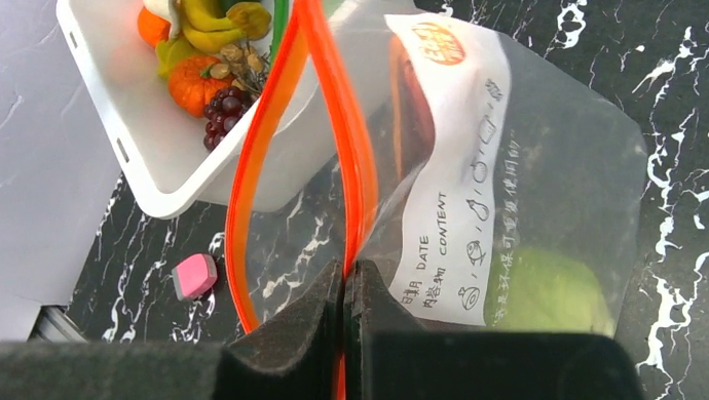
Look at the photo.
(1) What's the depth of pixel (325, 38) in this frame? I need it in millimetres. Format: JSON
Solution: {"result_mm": 164}
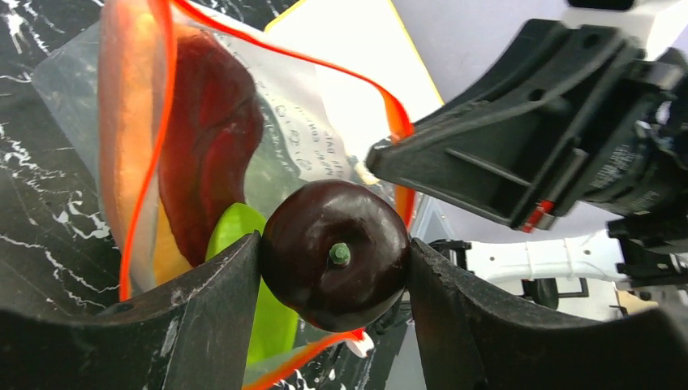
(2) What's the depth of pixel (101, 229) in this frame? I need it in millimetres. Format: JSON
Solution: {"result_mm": 308}
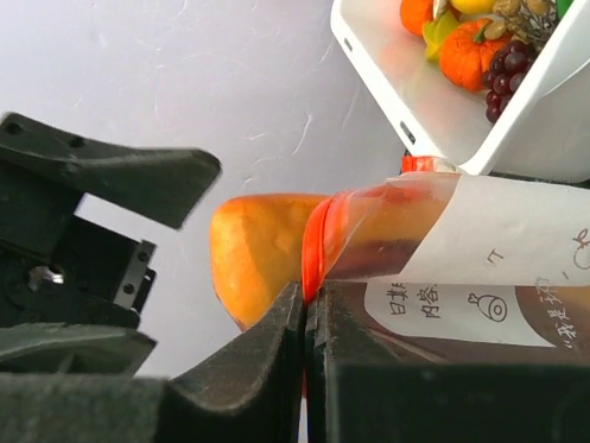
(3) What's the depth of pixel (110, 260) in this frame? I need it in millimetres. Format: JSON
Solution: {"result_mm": 282}
